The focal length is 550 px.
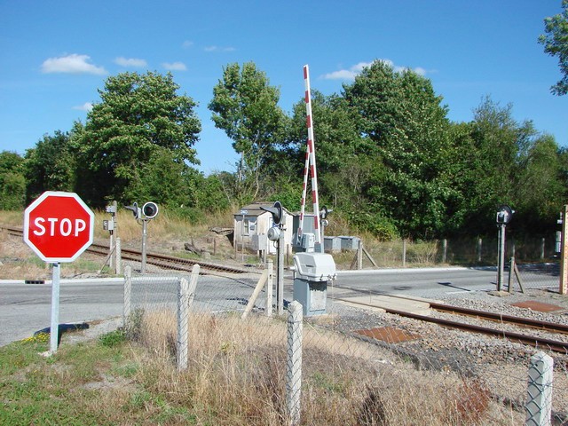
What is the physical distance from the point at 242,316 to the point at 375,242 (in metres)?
22.9

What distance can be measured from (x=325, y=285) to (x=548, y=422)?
7239 mm

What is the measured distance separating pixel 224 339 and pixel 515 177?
107ft

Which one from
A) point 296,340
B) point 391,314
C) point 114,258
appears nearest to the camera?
point 296,340

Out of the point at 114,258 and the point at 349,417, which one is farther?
the point at 114,258

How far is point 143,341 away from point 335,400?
3469 millimetres

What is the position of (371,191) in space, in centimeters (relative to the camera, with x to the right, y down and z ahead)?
(581, -144, 3647)

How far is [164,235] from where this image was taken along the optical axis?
30.6 meters

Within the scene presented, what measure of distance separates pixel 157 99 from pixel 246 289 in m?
30.9

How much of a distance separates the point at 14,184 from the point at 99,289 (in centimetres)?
5260

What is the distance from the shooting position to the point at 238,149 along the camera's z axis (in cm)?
4206

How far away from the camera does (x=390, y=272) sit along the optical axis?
22.9 m

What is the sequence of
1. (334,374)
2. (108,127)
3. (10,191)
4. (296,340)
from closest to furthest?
(296,340), (334,374), (108,127), (10,191)

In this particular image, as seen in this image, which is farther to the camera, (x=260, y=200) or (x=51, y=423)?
(x=260, y=200)

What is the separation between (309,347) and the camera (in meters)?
6.91

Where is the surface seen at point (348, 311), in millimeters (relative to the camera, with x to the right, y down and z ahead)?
(1392, 2122, 11883)

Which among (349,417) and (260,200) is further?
(260,200)

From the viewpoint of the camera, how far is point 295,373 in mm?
4344

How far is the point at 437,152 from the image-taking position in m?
33.7

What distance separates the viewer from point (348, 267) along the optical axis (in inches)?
960

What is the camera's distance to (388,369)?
5852 mm

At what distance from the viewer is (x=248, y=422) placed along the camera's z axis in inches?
181

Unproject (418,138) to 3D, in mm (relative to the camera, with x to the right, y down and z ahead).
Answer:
(8578, -4728, 35031)
